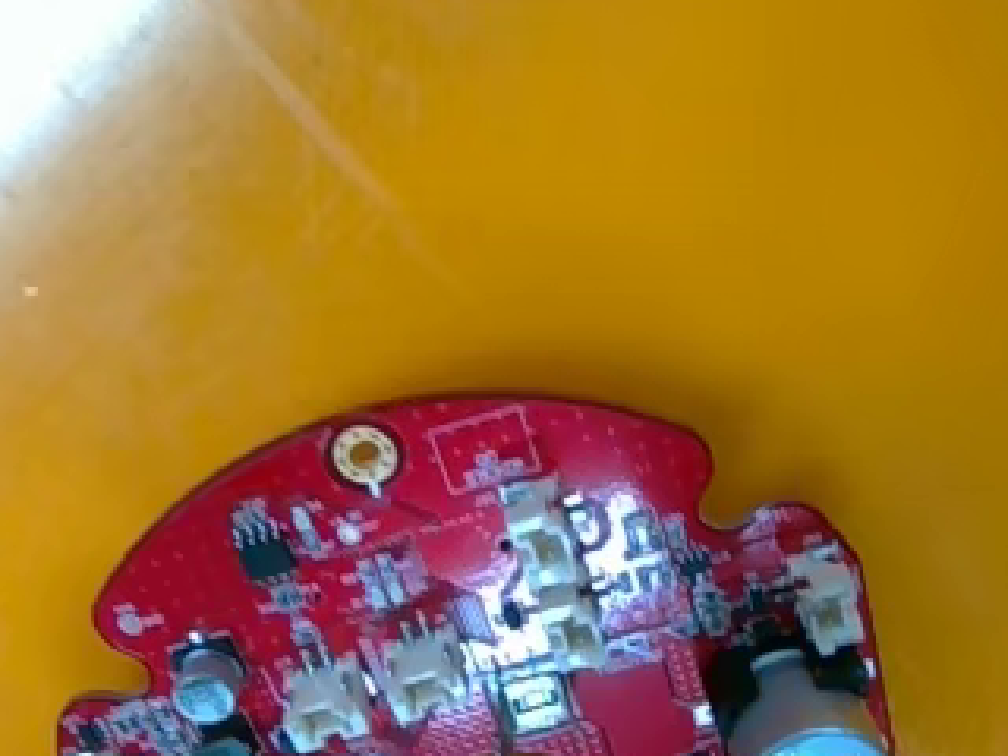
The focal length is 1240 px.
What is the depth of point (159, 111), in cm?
12.4
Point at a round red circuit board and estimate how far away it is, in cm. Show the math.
Location: (486, 754)
Endpoints: (56, 753), (882, 690)
Size in pixels = sqrt((882 - 56)^2 + (753 - 690)^2) = 828 px
Actual size ≈ 9.3 cm
Distance = focal length * actual size / size in pixels = 1240 * 9.3 / 828 = 13.9 cm
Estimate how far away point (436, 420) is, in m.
0.124
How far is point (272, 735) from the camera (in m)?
0.136
